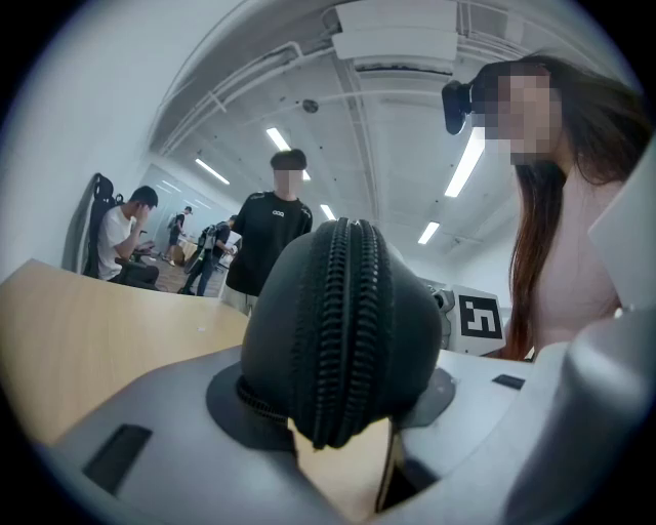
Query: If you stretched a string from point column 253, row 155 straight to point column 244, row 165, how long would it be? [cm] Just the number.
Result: 66.6
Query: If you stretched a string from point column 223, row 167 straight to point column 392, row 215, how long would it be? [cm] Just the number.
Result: 498.0
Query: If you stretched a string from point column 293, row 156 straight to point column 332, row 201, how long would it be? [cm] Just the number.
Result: 351.7
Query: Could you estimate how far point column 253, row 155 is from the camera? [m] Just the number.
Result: 3.038
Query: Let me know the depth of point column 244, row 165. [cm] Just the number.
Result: 347.6
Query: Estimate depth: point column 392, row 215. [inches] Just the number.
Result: 153.0
